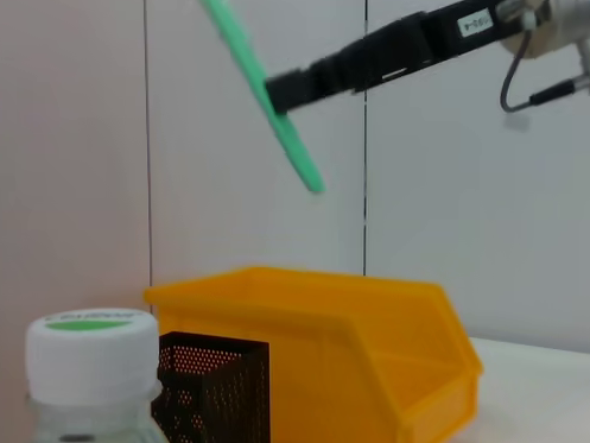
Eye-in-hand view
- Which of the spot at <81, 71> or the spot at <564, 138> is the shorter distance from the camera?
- the spot at <81, 71>
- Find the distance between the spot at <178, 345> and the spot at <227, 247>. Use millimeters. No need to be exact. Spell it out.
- two hundred fifty-one millimetres
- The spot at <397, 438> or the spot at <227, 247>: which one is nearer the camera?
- the spot at <397, 438>
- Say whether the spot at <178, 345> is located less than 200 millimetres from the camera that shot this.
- no
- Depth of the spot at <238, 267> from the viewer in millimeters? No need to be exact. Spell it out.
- seven hundred eleven millimetres
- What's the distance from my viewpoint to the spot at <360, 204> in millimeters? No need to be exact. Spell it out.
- nine hundred twenty-six millimetres
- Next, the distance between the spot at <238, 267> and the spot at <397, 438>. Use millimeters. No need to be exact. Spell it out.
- three hundred fifteen millimetres
